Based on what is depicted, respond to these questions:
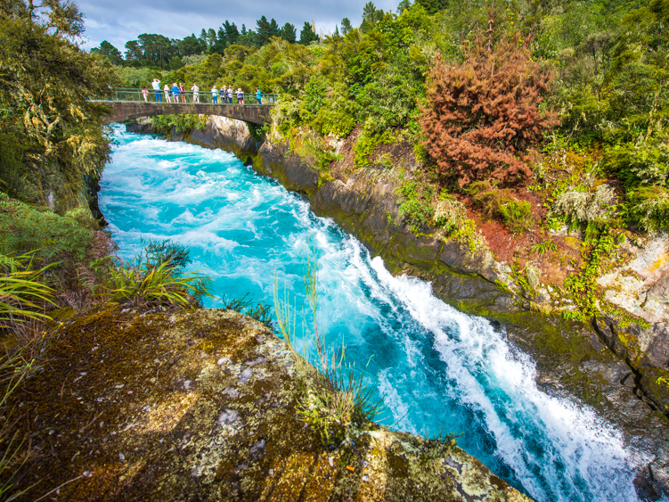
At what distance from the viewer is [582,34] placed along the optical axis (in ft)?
34.6

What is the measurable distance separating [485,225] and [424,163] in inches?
125

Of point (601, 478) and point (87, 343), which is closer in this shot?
point (87, 343)

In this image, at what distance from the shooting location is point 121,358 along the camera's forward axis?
2.62m

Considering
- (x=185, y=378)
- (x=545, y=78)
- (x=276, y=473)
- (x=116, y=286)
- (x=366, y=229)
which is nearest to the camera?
(x=276, y=473)

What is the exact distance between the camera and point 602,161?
23.1 feet

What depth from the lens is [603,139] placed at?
290 inches

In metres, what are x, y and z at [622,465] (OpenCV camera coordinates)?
(5.06, 3.76, 4.76)

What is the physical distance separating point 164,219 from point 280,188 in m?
5.69

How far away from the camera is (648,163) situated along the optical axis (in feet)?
19.7

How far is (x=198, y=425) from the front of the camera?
214 cm

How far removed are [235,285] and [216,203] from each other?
24.8 feet

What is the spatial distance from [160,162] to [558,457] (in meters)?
25.7

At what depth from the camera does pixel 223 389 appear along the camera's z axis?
2.39 meters

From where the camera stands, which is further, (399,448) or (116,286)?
(116,286)

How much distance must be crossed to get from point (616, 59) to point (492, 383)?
1033 cm

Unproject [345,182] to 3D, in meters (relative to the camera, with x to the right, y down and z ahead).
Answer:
(0.55, -2.90, 12.64)

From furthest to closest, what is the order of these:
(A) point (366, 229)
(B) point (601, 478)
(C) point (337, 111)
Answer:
(C) point (337, 111) → (A) point (366, 229) → (B) point (601, 478)

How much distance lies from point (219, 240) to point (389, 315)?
7.26m

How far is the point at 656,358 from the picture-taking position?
17.6ft

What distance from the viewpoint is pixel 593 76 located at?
8.45 meters

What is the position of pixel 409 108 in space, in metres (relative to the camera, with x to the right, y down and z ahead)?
(2.99, -5.55, 11.42)

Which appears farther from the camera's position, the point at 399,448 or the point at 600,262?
the point at 600,262
